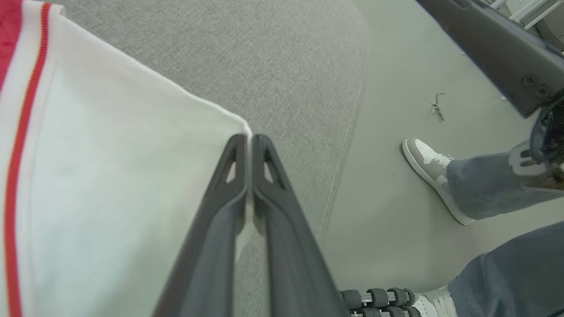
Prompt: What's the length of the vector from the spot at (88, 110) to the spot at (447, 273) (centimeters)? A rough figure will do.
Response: Roughly 82 centimeters

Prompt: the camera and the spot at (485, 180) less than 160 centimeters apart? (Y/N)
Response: Y

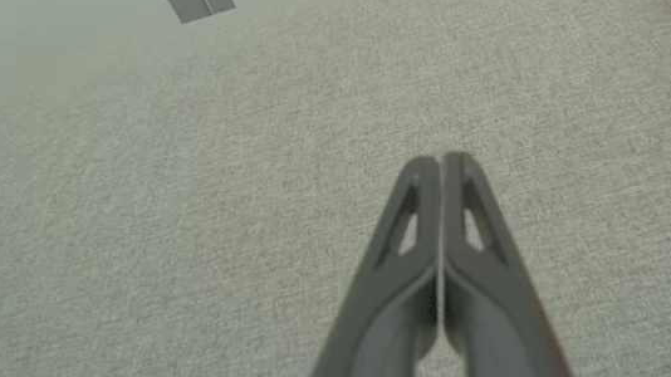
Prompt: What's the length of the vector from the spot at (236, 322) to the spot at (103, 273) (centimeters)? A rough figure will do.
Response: Roughly 7 centimeters

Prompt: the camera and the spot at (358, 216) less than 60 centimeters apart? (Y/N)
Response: Y

